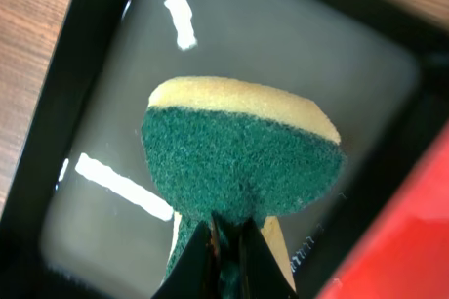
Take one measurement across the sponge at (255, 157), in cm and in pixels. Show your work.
Real size ≈ 5.2 cm
Opposite edges: (153, 178), (339, 141)
Size in pixels = √((339 − 153)² + (178 − 141)²) = 190 px
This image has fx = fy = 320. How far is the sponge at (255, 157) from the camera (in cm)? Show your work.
Distance = focal length × real size ÷ size in pixels = 320 × 5.2 ÷ 190 = 8.8 cm
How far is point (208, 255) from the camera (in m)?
0.074
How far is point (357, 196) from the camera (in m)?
0.189
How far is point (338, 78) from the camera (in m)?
0.179
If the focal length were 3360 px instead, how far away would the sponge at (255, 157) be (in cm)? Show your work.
Distance = focal length × real size ÷ size in pixels = 3360 × 5.2 ÷ 190 = 92.0 cm
